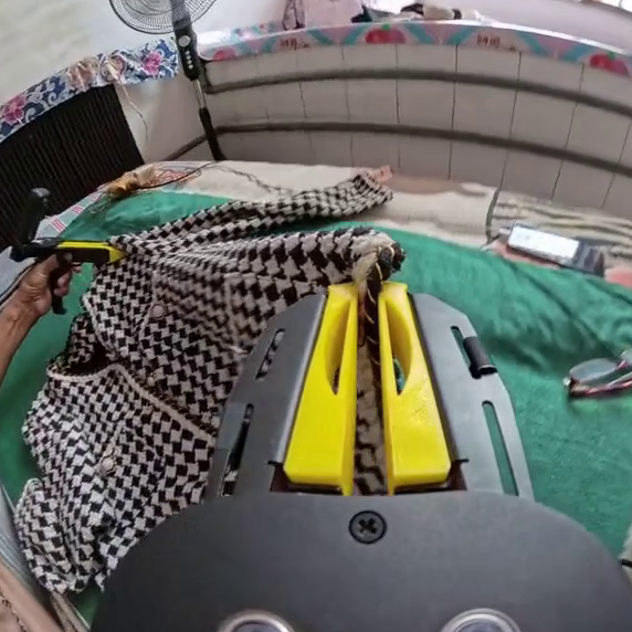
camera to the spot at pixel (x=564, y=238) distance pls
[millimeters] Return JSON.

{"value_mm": 427}

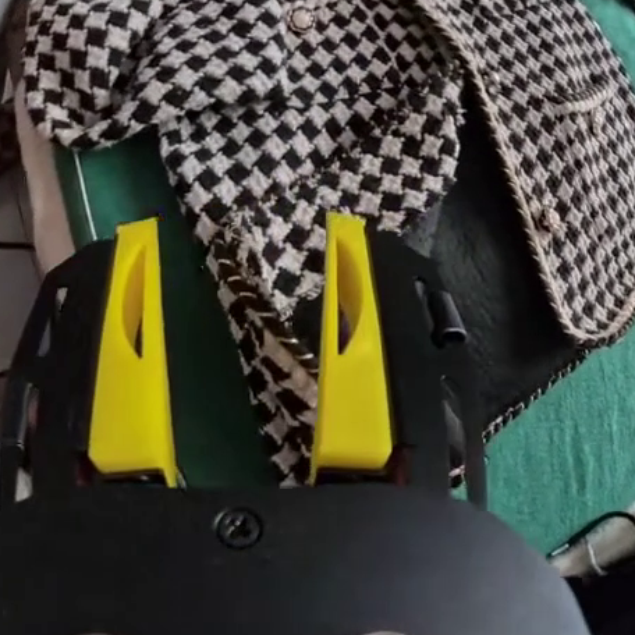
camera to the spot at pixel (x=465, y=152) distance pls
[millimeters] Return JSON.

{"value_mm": 274}

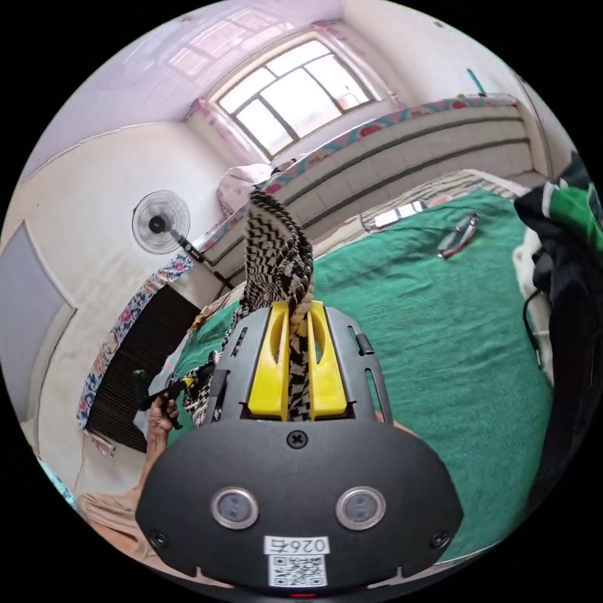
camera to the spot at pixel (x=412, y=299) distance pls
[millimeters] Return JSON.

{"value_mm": 304}

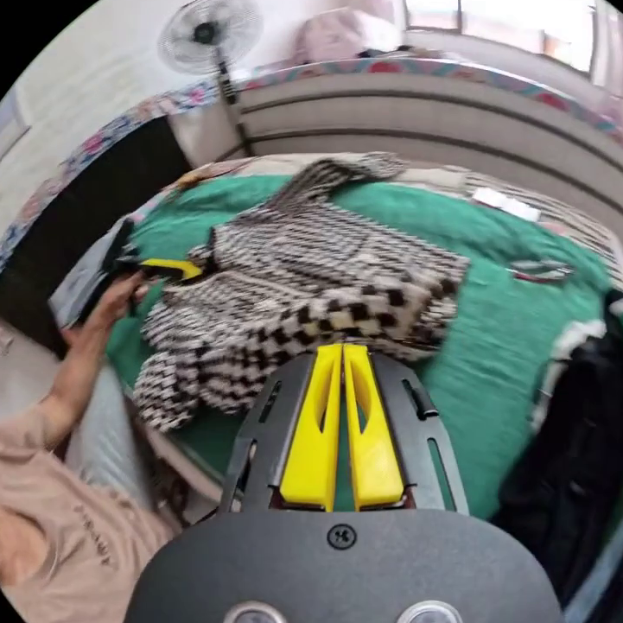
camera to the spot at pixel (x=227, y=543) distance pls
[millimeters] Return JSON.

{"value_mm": 37}

